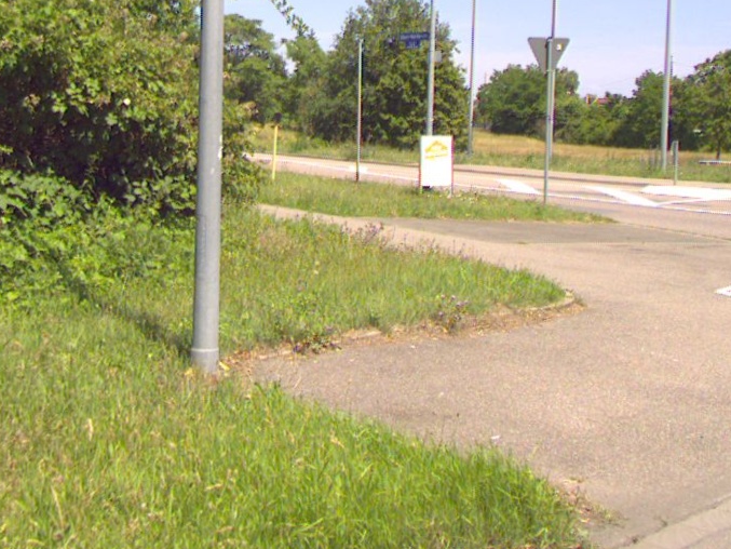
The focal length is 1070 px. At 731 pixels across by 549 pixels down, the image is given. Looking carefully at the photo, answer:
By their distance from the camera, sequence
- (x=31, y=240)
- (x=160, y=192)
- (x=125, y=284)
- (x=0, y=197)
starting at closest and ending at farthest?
(x=125, y=284) < (x=31, y=240) < (x=0, y=197) < (x=160, y=192)

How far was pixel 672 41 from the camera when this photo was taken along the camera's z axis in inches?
1432

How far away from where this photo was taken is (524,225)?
656 inches

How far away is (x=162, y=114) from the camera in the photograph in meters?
11.5

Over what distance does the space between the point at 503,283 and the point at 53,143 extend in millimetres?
5363

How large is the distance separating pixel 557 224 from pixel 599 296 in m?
7.79

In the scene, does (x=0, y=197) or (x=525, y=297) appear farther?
(x=0, y=197)

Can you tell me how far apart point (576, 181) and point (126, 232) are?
2186 centimetres

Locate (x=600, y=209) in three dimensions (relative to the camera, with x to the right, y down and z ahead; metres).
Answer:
(4.32, -1.25, 21.57)

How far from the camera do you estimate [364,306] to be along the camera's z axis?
7.79 meters

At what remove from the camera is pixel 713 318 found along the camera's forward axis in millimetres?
9023

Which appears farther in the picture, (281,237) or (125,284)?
(281,237)

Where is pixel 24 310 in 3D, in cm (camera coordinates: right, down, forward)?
(-242, 27, 745)

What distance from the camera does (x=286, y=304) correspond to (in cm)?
723

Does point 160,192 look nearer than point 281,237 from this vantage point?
No

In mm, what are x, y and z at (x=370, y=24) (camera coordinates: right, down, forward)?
(363, -17343, 77832)

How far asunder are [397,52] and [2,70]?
230ft

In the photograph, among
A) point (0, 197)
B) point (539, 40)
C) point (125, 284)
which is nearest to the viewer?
point (125, 284)

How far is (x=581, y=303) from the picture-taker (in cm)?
923

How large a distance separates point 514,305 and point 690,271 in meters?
3.99

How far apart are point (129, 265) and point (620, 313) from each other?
3.93 metres

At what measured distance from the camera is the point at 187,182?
453 inches

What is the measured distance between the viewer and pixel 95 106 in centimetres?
1117
